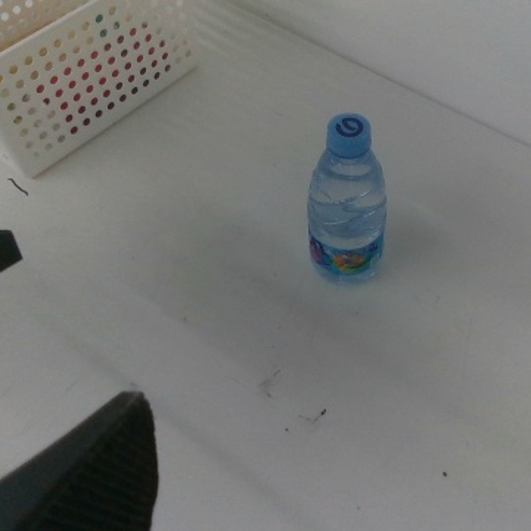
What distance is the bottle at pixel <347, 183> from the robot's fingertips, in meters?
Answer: 0.378 m
